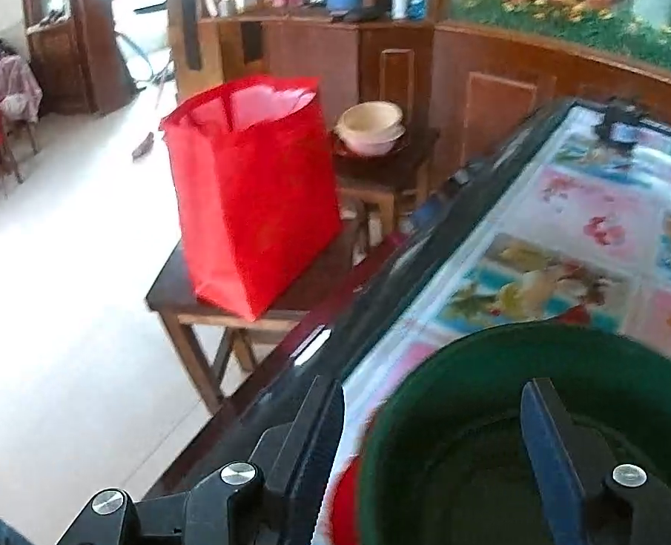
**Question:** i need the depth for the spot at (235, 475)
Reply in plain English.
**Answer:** Looks like 0.079 m.

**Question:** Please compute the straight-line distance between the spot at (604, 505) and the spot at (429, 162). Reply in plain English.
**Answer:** The distance is about 1.203 m.

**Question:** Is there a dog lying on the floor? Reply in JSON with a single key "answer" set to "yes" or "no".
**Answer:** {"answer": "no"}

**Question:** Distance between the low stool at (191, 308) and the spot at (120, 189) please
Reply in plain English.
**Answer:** Looks like 1.667 m.

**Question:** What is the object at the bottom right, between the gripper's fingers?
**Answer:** A dark green round container

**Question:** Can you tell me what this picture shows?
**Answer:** A gripper reaches over a green container on a table with a picture-covered top, with a red bag on a wooden stool and wooden cabinets in the room beyond.

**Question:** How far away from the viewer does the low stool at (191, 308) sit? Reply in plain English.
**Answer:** Somewhere near 0.740 m.

